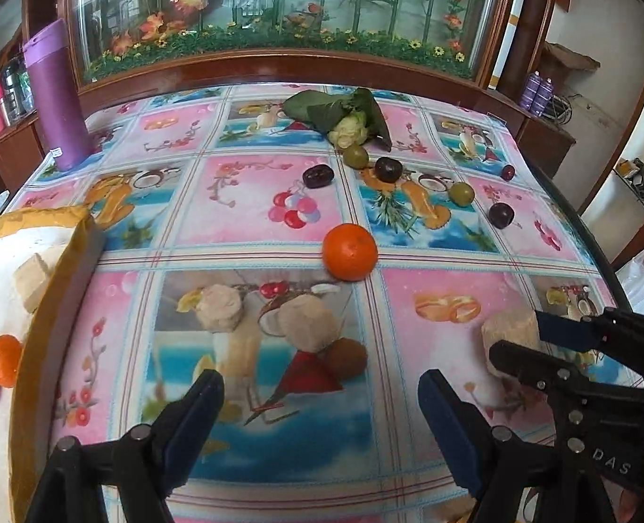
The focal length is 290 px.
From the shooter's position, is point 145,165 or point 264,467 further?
point 145,165

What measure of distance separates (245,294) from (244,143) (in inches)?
7.89

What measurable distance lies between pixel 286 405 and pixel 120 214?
0.214m

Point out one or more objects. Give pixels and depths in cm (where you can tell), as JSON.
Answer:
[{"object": "brown round fruit", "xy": [347, 357], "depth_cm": 15.1}, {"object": "yellow-rimmed white tray", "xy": [56, 272]}, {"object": "orange", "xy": [350, 251], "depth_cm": 16.6}]

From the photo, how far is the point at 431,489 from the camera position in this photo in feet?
0.345

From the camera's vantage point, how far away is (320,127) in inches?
12.25

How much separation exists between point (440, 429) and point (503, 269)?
18.2cm

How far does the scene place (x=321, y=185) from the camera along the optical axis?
0.808ft

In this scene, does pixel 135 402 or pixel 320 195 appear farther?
pixel 320 195

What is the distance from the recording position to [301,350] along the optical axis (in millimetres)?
152

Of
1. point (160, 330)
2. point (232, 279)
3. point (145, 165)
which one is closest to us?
point (160, 330)

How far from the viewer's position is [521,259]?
0.225 m

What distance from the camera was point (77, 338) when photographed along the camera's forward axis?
0.441 feet

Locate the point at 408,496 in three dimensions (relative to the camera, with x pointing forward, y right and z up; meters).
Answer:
(0.103, 0.044, -0.114)

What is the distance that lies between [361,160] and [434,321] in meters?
0.170

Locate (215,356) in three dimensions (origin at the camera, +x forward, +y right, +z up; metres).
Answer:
(0.143, -0.058, -0.051)

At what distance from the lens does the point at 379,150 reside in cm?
31.3

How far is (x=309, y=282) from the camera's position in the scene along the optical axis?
18.1 centimetres
